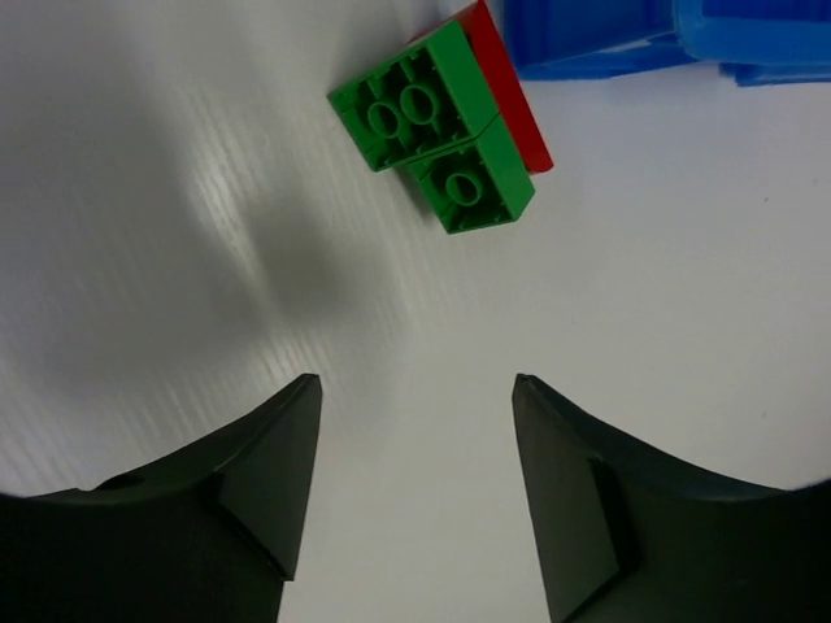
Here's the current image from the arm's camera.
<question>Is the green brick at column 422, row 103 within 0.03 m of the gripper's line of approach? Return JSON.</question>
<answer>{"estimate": false}</answer>
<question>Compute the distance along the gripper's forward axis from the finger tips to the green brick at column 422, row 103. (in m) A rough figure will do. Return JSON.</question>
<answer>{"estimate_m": 0.08}</answer>
